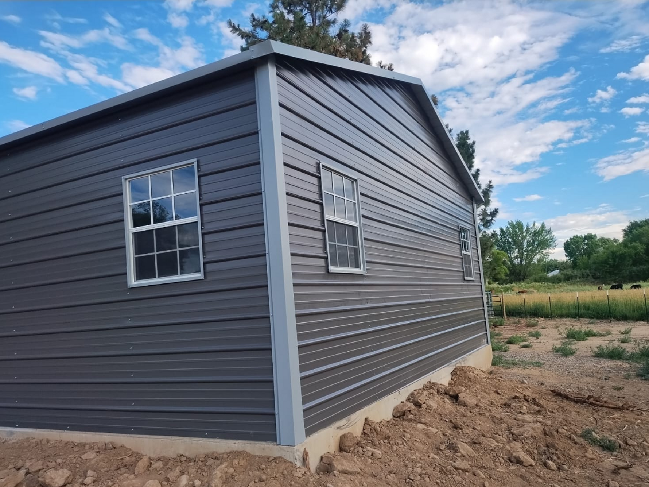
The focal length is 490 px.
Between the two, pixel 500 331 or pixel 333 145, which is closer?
pixel 333 145

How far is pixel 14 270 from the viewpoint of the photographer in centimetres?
649

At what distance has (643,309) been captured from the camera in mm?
22764

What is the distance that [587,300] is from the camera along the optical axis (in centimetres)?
2545

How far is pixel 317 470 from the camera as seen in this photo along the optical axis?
458 centimetres

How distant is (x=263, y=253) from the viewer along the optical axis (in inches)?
184

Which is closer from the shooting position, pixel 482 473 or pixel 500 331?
pixel 482 473

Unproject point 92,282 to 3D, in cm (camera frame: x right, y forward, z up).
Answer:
(-274, 576, -46)

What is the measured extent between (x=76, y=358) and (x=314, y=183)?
351 cm

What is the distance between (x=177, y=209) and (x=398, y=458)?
3.54 metres

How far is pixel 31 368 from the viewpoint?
6.17 meters

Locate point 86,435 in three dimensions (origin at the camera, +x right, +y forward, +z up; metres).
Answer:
(-2.70, 5.53, -2.17)

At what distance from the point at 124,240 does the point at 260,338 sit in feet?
6.99

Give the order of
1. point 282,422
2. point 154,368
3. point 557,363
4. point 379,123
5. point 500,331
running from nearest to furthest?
point 282,422 → point 154,368 → point 379,123 → point 557,363 → point 500,331

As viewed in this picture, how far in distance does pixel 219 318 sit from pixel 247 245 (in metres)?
0.78

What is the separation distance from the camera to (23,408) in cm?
615

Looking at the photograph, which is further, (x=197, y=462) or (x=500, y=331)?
(x=500, y=331)

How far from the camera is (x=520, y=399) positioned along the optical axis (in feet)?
25.9

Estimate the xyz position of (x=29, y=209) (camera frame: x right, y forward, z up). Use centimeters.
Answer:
(-388, 643, 44)

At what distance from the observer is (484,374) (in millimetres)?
9759

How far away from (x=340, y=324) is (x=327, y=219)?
122 cm

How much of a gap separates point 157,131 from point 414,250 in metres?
4.71

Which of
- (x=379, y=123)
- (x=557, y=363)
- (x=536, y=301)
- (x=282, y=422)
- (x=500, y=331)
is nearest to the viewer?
(x=282, y=422)
